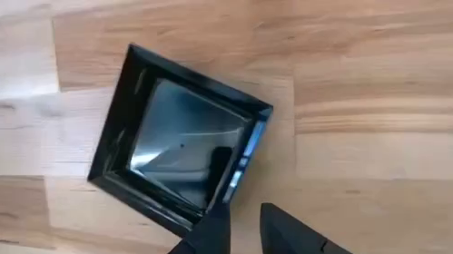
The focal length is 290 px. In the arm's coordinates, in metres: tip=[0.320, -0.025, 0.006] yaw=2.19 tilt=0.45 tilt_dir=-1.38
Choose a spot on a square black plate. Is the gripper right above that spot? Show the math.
Square black plate: pixel (179, 149)
Where the gripper would land: (261, 200)
Error right in the picture ~ -0.034 m
Error up in the picture ~ 0.022 m
Picture right, in the arm's axes = (cos(yaw), sin(yaw)) = (cos(2.19), sin(2.19)) = (-0.580, 0.814)
Picture up, in the arm's axes = (-sin(yaw), cos(yaw)) = (-0.814, -0.580)
Move = error right * picture right + error up * picture up = -0.034 * (-0.580, 0.814) + 0.022 * (-0.814, -0.580) = (0.002, -0.040) m
Target = tip + move = (0.320, -0.025) + (0.002, -0.040) = (0.322, -0.065) m
Length of the move = sqrt(0.002**2 + (-0.040)**2) = 0.040 m
Lined up (within 0.02 m)? 0.040 >= 0.02, so no
